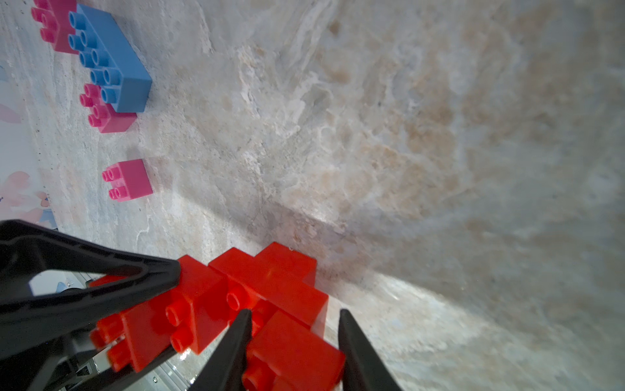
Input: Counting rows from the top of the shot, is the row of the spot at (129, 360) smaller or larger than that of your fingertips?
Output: The row number is larger for the spot at (129, 360).
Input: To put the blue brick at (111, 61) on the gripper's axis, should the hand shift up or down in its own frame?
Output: The gripper should go up.
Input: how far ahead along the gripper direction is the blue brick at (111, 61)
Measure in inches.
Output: About 4.2 in, forward only.
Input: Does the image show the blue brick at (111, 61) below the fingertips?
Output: No.
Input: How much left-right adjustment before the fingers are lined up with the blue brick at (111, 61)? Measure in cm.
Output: 12.8 cm left or so.
